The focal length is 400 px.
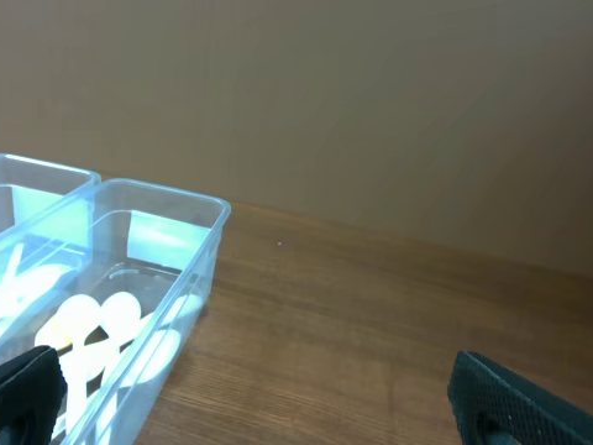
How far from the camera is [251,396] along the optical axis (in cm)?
31.2

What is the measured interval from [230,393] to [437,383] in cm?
18.7

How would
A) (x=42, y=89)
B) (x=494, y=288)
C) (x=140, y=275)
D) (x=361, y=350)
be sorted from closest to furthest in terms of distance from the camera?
(x=361, y=350), (x=140, y=275), (x=494, y=288), (x=42, y=89)

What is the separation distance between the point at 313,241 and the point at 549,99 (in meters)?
0.352

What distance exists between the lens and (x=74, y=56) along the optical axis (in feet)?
1.855

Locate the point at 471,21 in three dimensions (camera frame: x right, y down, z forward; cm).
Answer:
(21.2, -24.5, 50.9)

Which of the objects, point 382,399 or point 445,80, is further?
point 445,80

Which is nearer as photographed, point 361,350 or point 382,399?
point 382,399

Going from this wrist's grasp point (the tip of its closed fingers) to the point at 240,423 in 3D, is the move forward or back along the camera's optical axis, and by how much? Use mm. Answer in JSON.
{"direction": "forward", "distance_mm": 194}

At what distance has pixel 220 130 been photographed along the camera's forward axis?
23.44 inches

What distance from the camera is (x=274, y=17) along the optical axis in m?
0.523

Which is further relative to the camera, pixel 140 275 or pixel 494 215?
pixel 494 215

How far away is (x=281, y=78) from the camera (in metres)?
0.557

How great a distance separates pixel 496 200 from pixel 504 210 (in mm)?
21

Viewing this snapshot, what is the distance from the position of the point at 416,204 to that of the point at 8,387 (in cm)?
60.0

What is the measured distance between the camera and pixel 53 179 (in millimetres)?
392

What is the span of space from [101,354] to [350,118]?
1.428 feet

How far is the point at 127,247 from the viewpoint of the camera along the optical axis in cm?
42.0

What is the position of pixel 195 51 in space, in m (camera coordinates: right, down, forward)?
(-0.142, -0.241, 0.549)

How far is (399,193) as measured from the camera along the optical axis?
61.4cm

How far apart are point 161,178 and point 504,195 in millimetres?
520

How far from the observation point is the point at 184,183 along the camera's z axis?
2.094 feet

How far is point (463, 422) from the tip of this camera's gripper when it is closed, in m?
0.048

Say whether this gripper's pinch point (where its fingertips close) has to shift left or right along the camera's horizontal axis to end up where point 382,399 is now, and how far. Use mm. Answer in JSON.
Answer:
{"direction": "right", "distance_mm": 80}

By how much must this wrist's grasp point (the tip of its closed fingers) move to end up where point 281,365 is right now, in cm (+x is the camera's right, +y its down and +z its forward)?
(-0.4, 8.9, 25.4)

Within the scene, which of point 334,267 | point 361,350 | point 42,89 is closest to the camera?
point 361,350

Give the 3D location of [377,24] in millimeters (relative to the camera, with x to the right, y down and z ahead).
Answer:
(101, -252, 518)
